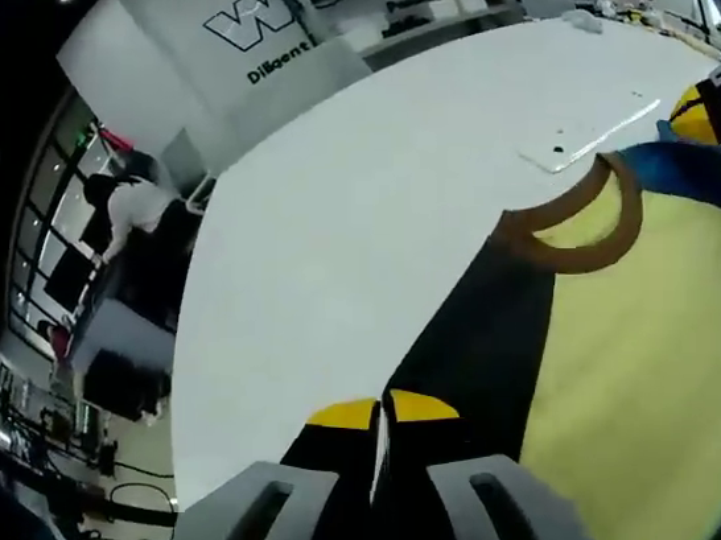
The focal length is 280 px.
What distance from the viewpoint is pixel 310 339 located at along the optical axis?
20.6 centimetres

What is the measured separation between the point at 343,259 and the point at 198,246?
0.35 metres

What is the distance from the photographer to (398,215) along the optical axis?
23.8cm

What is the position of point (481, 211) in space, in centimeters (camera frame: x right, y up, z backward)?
(9.2, 4.5, -19.8)

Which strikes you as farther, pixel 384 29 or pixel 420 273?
pixel 384 29

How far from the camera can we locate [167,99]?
1.36 meters

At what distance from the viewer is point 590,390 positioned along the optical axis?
0.10 metres

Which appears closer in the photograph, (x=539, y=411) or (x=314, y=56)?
(x=539, y=411)

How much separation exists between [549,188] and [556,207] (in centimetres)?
2.5

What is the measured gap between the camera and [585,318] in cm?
11.6

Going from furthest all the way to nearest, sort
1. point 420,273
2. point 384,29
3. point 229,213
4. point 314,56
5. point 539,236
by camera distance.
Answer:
point 384,29 → point 314,56 → point 229,213 → point 420,273 → point 539,236

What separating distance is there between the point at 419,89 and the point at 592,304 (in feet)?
1.44

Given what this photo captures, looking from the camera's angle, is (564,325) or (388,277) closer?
(564,325)

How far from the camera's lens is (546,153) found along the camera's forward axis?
19.7 cm

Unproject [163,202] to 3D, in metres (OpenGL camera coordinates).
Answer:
(-1.187, 0.399, -1.340)

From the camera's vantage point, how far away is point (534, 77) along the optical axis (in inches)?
11.17

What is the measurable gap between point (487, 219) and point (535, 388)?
0.413 feet

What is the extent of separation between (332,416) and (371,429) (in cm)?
1.6

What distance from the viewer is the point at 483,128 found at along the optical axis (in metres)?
0.26

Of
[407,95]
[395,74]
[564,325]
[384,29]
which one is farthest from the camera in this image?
[384,29]

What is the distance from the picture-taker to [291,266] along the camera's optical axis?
0.27 meters

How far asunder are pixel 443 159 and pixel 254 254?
23.7 cm

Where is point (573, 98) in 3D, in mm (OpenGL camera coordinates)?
(263, 214, -221)
